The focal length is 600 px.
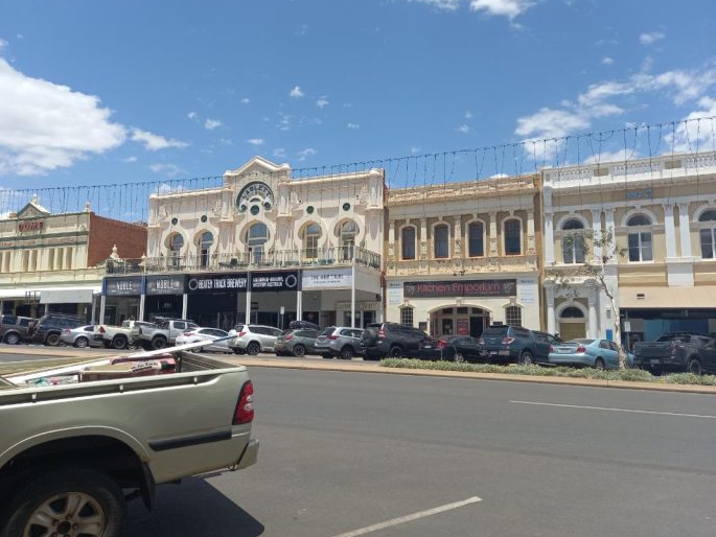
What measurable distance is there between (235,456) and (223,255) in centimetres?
3445

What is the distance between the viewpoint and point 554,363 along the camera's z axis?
2236 cm

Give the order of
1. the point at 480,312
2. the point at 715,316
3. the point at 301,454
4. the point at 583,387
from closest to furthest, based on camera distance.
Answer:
the point at 301,454
the point at 583,387
the point at 715,316
the point at 480,312

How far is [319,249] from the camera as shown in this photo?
3502cm

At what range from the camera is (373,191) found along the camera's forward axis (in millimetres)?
36582

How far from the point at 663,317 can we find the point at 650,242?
4074 mm

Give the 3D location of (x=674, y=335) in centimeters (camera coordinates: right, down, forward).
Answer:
(1178, 250, 2259)

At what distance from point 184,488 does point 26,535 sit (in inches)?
90.6

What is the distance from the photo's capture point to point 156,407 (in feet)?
14.0

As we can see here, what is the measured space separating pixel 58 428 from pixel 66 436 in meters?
0.07

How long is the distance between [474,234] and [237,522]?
31.2 m

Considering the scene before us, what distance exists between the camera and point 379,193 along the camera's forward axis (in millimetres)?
36402

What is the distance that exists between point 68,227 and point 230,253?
14462 mm

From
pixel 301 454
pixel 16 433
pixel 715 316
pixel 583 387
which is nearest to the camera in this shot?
pixel 16 433

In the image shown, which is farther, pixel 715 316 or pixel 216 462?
pixel 715 316

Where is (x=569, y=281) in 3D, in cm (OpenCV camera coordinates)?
(1071, 66, 3068)

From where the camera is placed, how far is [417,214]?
3583 centimetres

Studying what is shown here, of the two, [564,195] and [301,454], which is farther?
[564,195]

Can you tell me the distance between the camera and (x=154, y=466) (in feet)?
13.9

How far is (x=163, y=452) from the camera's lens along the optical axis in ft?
14.0

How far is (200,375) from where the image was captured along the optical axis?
14.9 feet

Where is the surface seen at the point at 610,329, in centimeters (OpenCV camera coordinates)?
(1269, 306, 3041)

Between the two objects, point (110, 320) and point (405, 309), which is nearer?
point (405, 309)
